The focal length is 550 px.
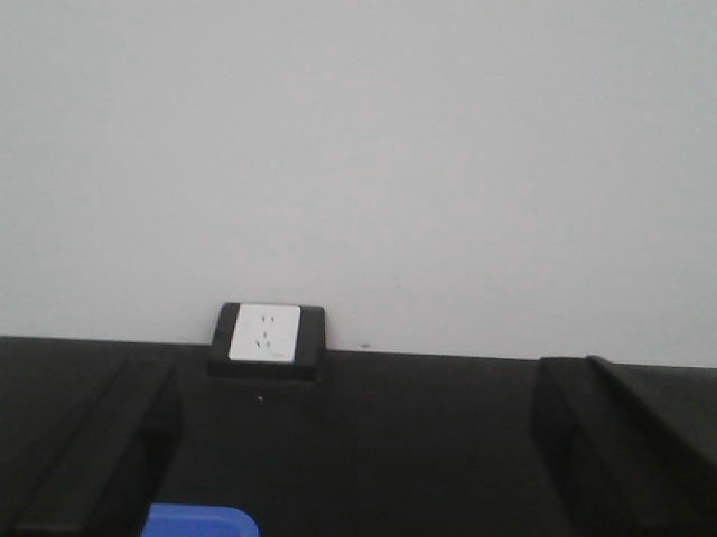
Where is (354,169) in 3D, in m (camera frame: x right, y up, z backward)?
(-0.005, 0.108, -0.734)

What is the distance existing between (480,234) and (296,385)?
0.32 meters

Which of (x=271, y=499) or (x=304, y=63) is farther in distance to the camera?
(x=304, y=63)

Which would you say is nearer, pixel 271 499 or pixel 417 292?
pixel 271 499

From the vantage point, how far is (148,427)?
95 mm

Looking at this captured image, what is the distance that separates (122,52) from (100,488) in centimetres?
75.1

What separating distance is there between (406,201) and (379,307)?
0.16 metres

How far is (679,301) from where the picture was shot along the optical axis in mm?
750

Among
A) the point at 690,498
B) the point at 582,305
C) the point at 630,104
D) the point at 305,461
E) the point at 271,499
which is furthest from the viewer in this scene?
the point at 582,305

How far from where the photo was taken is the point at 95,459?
82 millimetres

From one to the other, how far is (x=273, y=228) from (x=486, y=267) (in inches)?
11.72

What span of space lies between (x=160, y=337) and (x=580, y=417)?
0.81m

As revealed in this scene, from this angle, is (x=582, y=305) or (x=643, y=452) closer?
(x=643, y=452)

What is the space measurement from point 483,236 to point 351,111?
242mm

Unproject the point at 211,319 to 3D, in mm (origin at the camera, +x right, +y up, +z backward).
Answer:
(-216, -102, -816)

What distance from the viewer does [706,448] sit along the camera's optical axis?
2.98 inches

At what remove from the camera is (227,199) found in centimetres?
76.0

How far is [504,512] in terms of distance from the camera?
51.5 centimetres

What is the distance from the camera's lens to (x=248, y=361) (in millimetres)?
729

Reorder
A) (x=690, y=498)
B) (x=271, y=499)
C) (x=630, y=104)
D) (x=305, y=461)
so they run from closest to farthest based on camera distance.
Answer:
(x=690, y=498), (x=271, y=499), (x=305, y=461), (x=630, y=104)

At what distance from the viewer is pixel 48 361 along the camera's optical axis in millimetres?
781

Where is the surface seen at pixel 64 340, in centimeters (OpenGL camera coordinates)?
(-44.3, -13.7, -84.3)

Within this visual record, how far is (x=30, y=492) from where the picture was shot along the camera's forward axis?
7.4cm
